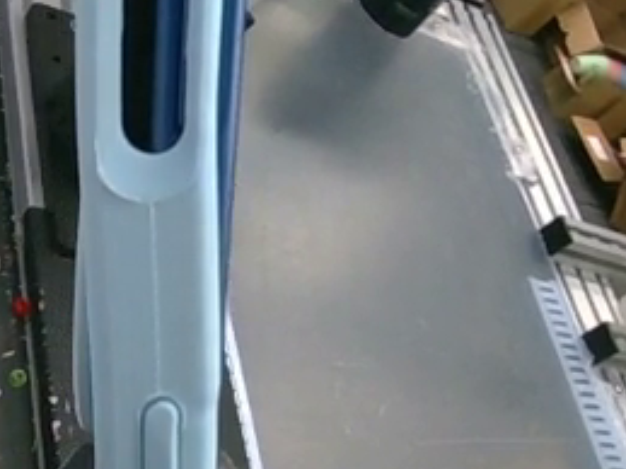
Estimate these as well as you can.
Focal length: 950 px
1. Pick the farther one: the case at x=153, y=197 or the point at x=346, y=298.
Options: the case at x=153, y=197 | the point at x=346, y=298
the point at x=346, y=298
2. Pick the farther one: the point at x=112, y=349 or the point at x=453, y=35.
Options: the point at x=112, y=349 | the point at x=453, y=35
the point at x=453, y=35
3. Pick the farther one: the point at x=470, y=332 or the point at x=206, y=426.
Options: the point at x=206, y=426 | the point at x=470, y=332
the point at x=470, y=332
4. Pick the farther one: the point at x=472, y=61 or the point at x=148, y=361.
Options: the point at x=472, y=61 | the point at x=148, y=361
the point at x=472, y=61
